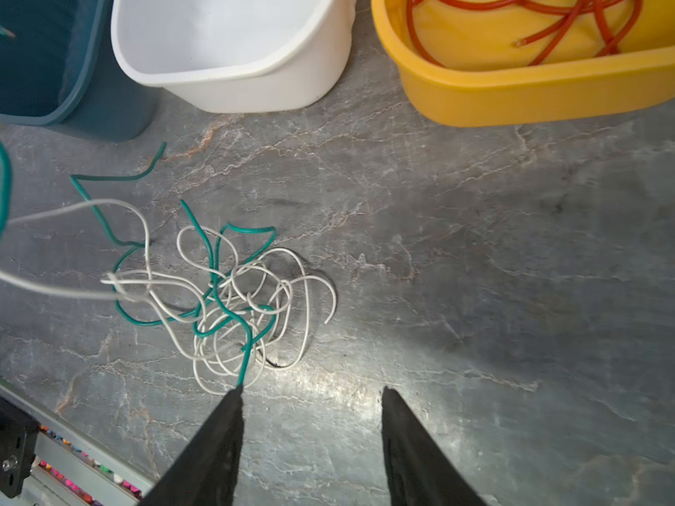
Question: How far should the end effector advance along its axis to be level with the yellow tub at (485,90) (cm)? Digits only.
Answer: 6.2

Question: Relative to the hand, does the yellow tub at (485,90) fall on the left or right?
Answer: right

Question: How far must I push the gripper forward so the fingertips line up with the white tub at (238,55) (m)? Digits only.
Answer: 0.209

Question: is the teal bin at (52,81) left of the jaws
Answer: yes

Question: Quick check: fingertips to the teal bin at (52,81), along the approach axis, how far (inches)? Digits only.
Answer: 10.9

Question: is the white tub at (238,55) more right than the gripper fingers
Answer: no

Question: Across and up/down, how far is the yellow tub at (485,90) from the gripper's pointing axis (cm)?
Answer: 7.0 right and 8.7 up

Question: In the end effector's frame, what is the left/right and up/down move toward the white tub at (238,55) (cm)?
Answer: 5.7 left and 11.1 up

